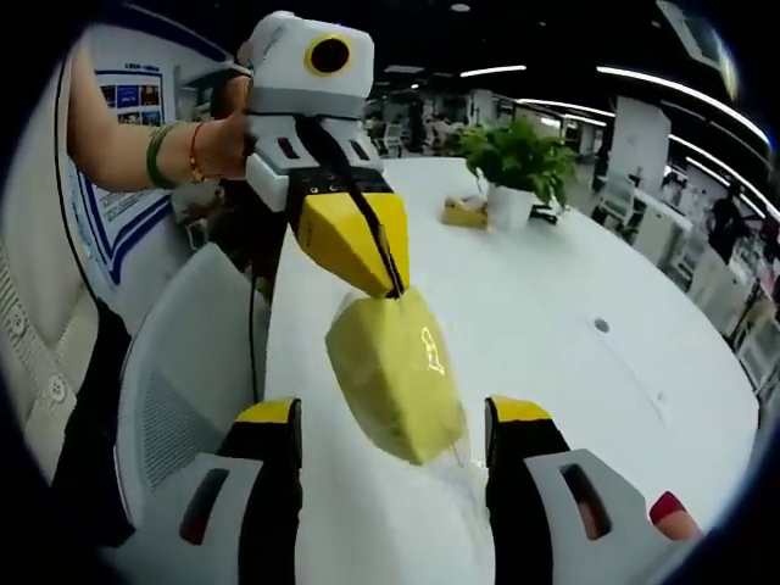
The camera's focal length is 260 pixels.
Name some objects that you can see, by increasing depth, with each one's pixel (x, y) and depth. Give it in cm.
- green potted plant: [519, 166], 56.0 cm
- small yellow box: [471, 212], 67.5 cm
- white pillar: [588, 133], 305.4 cm
- white pillar: [482, 106], 408.3 cm
- white mesh chair: [391, 139], 484.5 cm

